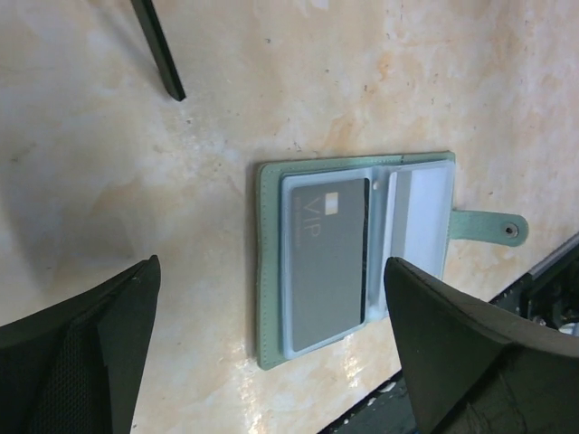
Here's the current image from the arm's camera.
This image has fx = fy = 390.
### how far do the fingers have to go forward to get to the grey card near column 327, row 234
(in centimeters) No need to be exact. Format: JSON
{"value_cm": 4}

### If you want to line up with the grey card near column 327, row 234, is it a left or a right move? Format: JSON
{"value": "right"}

